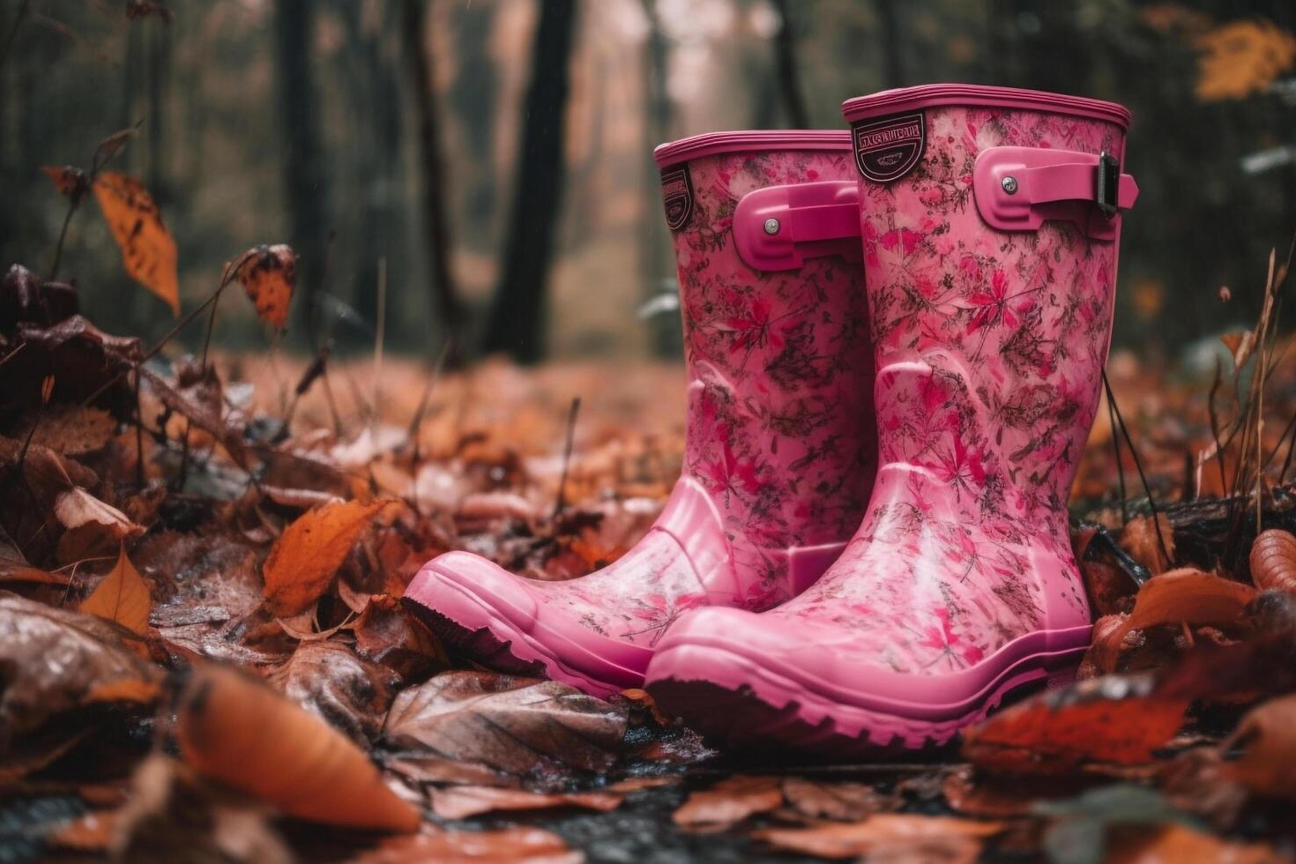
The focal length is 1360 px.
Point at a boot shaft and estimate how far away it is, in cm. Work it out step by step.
Position in the image: (775, 341)
Edges: (756, 137), (793, 591)
Apparent size = √((793 − 756)² + (591 − 137)²) = 456 px
True size ≈ 25.5 cm
Depth = focal length × true size ÷ apparent size = 1360 × 25.5 ÷ 456 = 76.1 cm
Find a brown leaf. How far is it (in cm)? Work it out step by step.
Position in the image: (505, 724)
Edges: (391, 711), (623, 735)
Apparent size = √((623 − 391)² + (735 − 711)²) = 233 px
True size ≈ 9.7 cm
Depth = focal length × true size ÷ apparent size = 1360 × 9.7 ÷ 233 = 56.6 cm
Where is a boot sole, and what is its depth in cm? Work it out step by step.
Position in the image: (818, 716)
Edges: (659, 703), (1067, 682)
Apparent size = √((1067 − 659)² + (703 − 682)²) = 409 px
True size ≈ 16.3 cm
Depth = focal length × true size ÷ apparent size = 1360 × 16.3 ÷ 409 = 54.2 cm
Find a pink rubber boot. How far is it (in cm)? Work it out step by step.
Position in the image: (942, 435)
Edges: (843, 752), (1051, 94)
Apparent size = √((1051 − 843)² + (752 − 94)²) = 690 px
True size ≈ 33.8 cm
Depth = focal length × true size ÷ apparent size = 1360 × 33.8 ÷ 690 = 66.6 cm
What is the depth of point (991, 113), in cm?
66.0
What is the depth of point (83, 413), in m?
0.725
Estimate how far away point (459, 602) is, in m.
0.617
